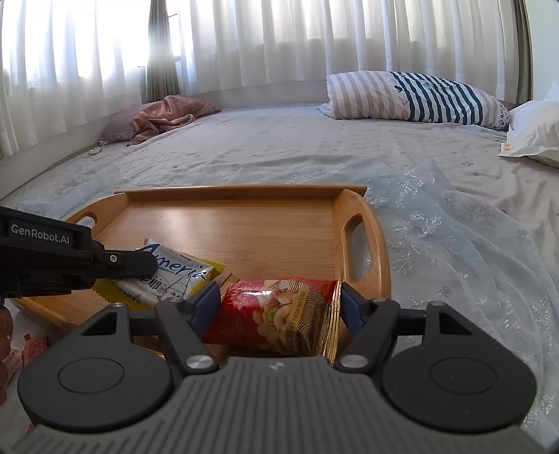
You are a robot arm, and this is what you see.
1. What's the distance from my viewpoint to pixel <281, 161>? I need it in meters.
0.470 meters.
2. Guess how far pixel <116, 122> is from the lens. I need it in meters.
1.083 meters.
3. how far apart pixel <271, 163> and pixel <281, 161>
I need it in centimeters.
1.8 centimeters.
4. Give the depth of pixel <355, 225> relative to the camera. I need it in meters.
0.250 meters.
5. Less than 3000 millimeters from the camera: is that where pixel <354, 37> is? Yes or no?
Yes.
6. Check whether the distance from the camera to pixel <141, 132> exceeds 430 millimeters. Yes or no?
Yes.
